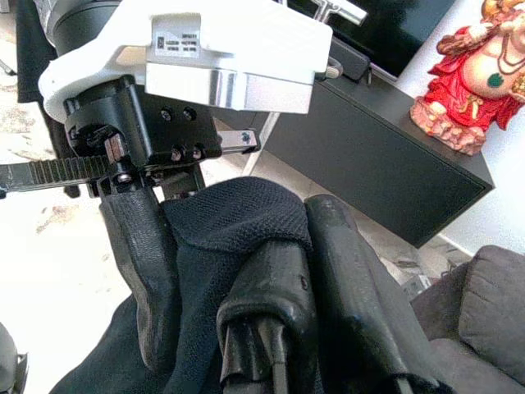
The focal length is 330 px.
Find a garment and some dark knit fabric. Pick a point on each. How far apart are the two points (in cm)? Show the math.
Garment: pixel (449, 90), depth ≈ 103.7 cm
Dark knit fabric: pixel (223, 223), depth ≈ 8.1 cm
Offset in the image plane ≈ 68.7 cm
Depth offset = 103.7 − 8.1 = 95.6 cm
Distance = √(offset in the image plane² + depth offset²) = √(68.7² + 95.6²) = 117.7 cm
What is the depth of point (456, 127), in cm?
102.9
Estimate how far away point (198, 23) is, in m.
0.079
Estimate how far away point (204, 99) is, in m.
0.083
